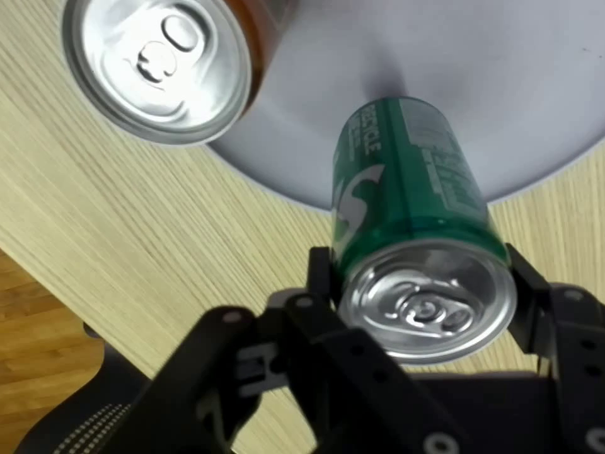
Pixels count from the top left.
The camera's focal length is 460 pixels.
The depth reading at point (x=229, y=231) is 30.7 cm.
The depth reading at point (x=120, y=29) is 12.9 cm.
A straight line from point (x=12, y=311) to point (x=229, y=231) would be 150.0 cm long.
